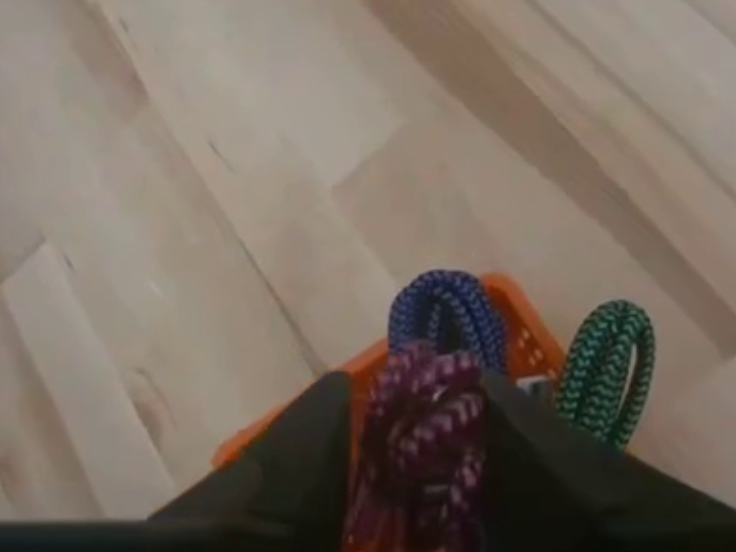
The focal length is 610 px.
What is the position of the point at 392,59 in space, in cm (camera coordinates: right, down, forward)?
(1.1, -9.7, 27.5)

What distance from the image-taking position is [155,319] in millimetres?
295

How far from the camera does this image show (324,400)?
3.48 inches

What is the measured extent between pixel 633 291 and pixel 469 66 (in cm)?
11.5

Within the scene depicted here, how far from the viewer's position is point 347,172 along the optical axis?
10.82 inches

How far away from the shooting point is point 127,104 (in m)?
0.318

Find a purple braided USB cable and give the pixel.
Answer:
[415, 445]

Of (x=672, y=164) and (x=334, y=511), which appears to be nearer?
(x=334, y=511)

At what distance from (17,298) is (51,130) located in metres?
0.093

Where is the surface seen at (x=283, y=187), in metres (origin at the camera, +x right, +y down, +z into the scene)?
(-0.039, -0.041, 0.283)

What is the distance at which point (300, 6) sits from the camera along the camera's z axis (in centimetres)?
29.4

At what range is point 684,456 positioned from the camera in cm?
22.0

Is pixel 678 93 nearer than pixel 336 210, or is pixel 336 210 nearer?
pixel 678 93

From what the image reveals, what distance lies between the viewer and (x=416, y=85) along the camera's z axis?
27.0cm

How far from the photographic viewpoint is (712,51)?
0.771ft

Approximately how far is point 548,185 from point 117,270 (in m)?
0.210

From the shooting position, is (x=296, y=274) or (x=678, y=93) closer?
(x=678, y=93)

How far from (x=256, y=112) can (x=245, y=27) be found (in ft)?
0.149
